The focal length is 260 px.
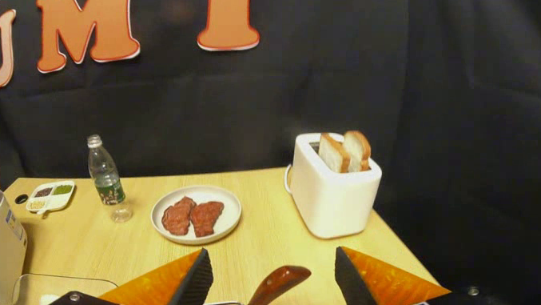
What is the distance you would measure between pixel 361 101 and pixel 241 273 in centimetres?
63.0

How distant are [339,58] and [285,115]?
0.24 meters

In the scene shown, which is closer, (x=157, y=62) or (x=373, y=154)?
(x=157, y=62)

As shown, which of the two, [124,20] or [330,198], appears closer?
[330,198]

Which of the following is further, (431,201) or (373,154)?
(373,154)

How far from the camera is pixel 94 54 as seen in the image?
0.51 meters

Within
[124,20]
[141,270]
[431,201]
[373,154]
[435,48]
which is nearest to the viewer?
[141,270]

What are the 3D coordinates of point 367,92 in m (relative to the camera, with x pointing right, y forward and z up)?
(0.297, 0.725, 0.206)

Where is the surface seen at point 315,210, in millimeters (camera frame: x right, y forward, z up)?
(77, 428, -113)

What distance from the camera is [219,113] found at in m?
0.67

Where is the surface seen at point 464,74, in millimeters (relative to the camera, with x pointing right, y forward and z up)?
(523, 511, 227)

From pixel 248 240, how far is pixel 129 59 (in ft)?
1.84

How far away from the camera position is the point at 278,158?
76.8 centimetres

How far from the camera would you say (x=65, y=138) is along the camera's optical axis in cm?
59.3

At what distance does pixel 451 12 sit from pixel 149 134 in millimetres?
949

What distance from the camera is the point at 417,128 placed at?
69.2cm

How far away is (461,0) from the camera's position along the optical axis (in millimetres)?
435

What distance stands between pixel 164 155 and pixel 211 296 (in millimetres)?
483

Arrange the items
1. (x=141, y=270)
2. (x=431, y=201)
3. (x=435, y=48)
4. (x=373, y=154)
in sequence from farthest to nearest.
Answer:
1. (x=373, y=154)
2. (x=431, y=201)
3. (x=435, y=48)
4. (x=141, y=270)

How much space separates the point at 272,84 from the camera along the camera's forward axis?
657mm

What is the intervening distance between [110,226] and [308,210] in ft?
1.41

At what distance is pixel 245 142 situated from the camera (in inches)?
28.36

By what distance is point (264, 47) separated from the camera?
60.6cm
